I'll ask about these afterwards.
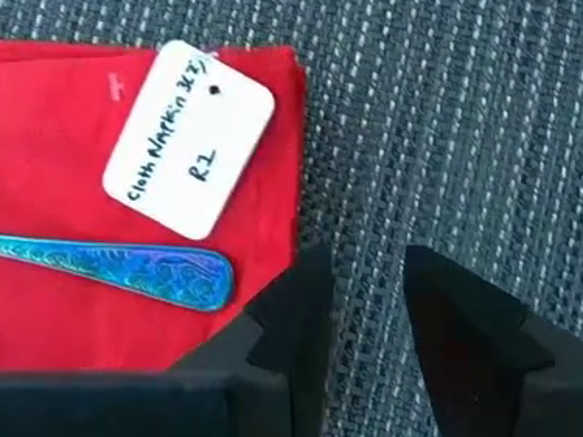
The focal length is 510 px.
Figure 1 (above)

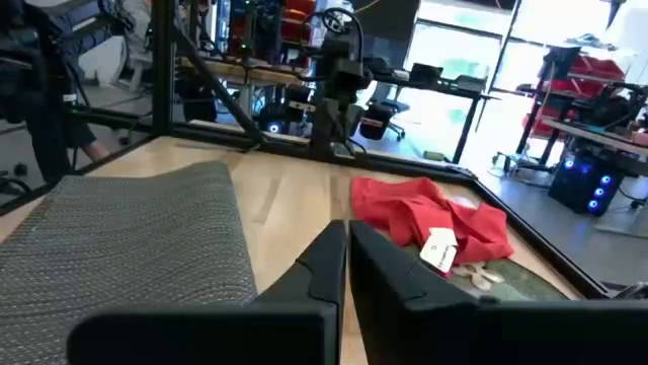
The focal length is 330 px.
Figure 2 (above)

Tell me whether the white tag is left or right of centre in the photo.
right
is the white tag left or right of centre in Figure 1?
left
